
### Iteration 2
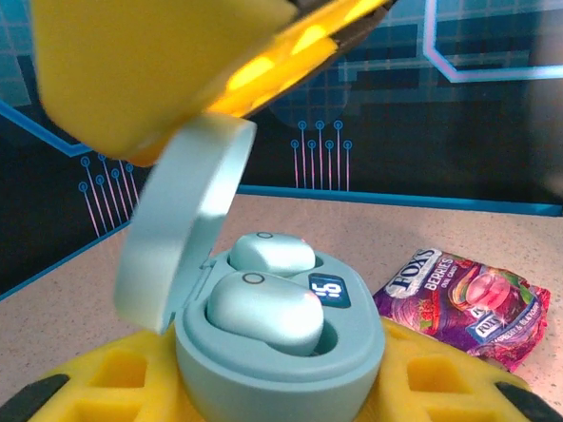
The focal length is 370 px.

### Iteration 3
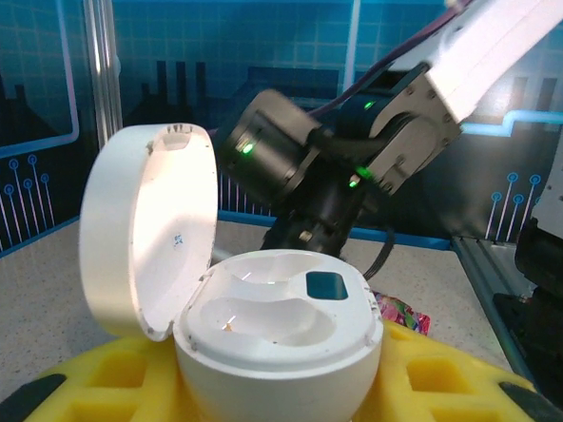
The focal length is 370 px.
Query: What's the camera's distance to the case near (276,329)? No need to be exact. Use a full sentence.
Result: Seen from the camera, the case near (276,329) lies at a depth of 0.07 m.
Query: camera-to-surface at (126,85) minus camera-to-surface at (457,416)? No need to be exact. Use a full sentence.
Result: Along the depth axis, the surface at (126,85) lies beyond the surface at (457,416) by 0.72 m.
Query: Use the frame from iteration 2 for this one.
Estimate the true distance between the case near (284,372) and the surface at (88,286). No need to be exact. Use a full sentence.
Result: distance from the case near (284,372) to the surface at (88,286) is roughly 0.51 m
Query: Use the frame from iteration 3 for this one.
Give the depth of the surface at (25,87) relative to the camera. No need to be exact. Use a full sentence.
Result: The distance between the camera and the surface at (25,87) comes out to 0.61 m.
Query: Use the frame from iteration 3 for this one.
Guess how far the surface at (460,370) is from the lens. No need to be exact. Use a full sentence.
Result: The surface at (460,370) appears at a camera distance of 0.06 m.
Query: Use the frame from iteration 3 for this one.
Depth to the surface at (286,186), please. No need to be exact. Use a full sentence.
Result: The surface at (286,186) appears at a camera distance of 0.26 m.
